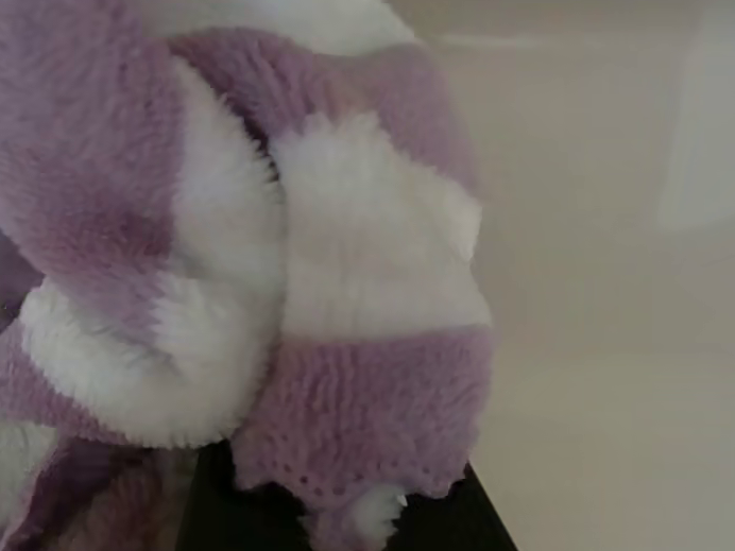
how far the spot at (632, 194) from the spot at (656, 265)
Give it in meters. No need to be exact. Digits only. Answer: 0.02
Looking at this photo, what's the depth of the spot at (607, 188)? Give it in meters. No need to be exact. Digits only. Answer: 0.17
I'd like the distance from the camera to the spot at (632, 194). Give it in meters. No need to be exact. Digits only. Answer: 0.17
